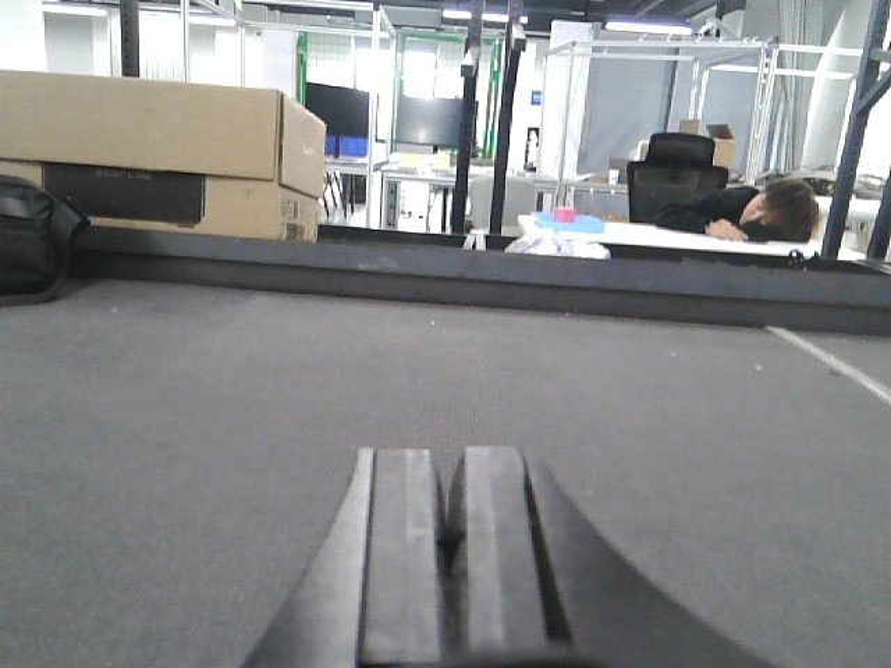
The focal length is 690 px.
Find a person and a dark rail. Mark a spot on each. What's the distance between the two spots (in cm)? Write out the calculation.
Person: at (759, 209), depth ~ 235.7 cm
Dark rail: at (446, 279), depth ~ 99.1 cm
Gap across the image ~ 111.0 cm
Depth gap = 235.7 - 99.1 = 136.6 cm
Total distance = sqrt(gap across the image**2 + depth gap**2) = sqrt(111.0**2 + 136.6**2) = 176.0 cm
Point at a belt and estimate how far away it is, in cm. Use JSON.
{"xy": [210, 377], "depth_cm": 66.4}
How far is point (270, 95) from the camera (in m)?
0.984
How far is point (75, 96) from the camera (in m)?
0.986
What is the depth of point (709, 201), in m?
2.463
